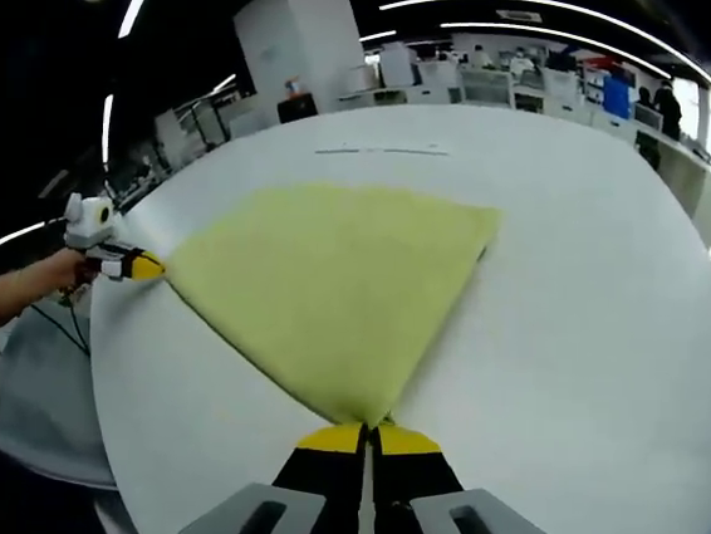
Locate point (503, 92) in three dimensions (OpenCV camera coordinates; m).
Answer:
(1.101, -1.398, 1.497)

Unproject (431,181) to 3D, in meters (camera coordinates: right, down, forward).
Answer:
(0.093, -0.108, 0.310)

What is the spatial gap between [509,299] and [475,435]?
0.09 m

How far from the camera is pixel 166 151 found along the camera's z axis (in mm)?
4086

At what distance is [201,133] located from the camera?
14.699 feet

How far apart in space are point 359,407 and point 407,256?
0.372 ft

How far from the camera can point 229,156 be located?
3.204 feet

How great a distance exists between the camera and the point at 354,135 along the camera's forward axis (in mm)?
595

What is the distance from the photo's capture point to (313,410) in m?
0.13

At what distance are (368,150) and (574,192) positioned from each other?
1.165 feet

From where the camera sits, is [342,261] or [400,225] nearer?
[342,261]

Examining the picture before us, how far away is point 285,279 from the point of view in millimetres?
213

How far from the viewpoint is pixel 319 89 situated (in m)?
2.42

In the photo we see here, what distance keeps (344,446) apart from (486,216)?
0.730ft

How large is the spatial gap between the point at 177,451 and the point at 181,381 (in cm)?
6.1

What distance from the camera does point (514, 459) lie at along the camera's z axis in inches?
3.33

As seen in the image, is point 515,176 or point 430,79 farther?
point 430,79

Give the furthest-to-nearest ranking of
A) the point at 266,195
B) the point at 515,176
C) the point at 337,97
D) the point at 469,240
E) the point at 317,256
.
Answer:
the point at 337,97 > the point at 266,195 > the point at 515,176 > the point at 317,256 > the point at 469,240

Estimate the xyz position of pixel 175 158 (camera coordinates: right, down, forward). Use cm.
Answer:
(-370.9, -237.4, 428.1)

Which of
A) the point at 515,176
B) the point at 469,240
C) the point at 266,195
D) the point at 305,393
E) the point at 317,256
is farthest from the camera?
the point at 266,195

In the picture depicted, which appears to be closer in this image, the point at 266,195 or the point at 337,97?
the point at 266,195

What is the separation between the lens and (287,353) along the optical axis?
0.521 feet

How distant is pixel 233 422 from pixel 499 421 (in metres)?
0.15
